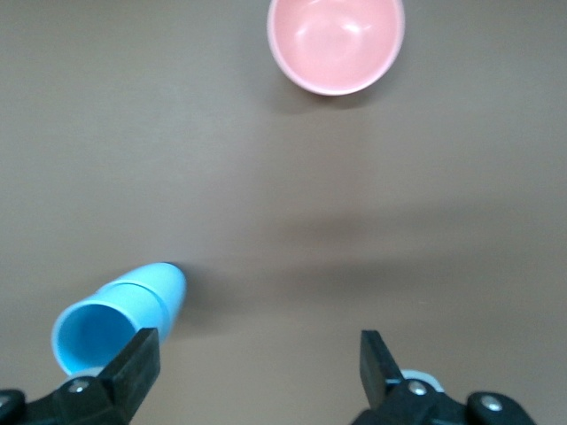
**Question:** Give me the depth of the point at (439, 20).
**Answer:** 39.8 centimeters

**Question:** Find the distance between the point at (271, 300) and the camera.
**Answer:** 44.2 centimeters

**Question:** Find the depth of the point at (508, 84).
**Answer:** 40.9 centimeters

**Question:** More than 23 centimeters between the camera and the point at (182, 97)? Reply YES or NO.
**Answer:** YES

**Question:** Measure how far the point at (257, 50) and the point at (271, 300) are from each other.
**Answer:** 30.5 centimeters

**Question:** Tell me the distance from the viewpoint to the point at (354, 21).
**Answer:** 38.4 centimeters

**Question:** How far is the point at (257, 50) from me, looking through this camera?
**Answer:** 39.7 centimeters

**Question:** Depth to the point at (220, 78), please.
**Answer:** 40.1 centimeters

